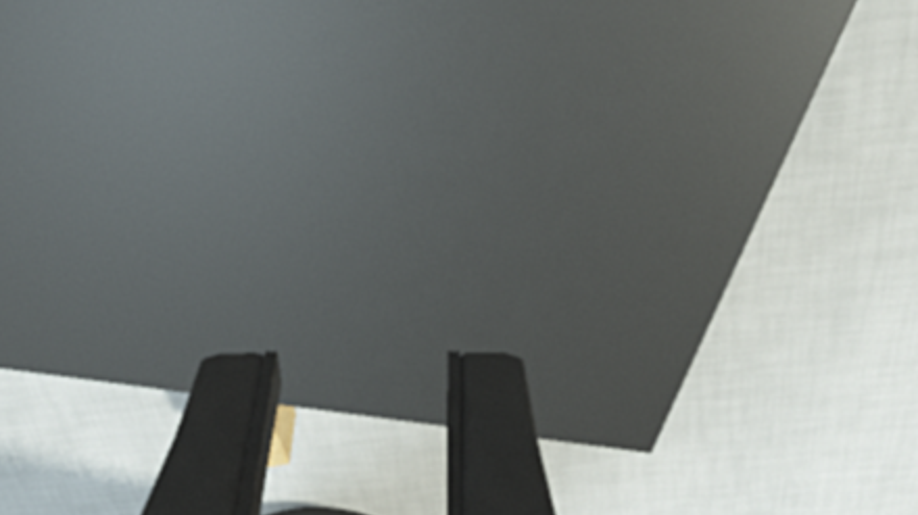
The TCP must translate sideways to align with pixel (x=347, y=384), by 2cm to the left.
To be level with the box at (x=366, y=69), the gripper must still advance 11cm.
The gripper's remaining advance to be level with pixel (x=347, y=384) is 11cm.
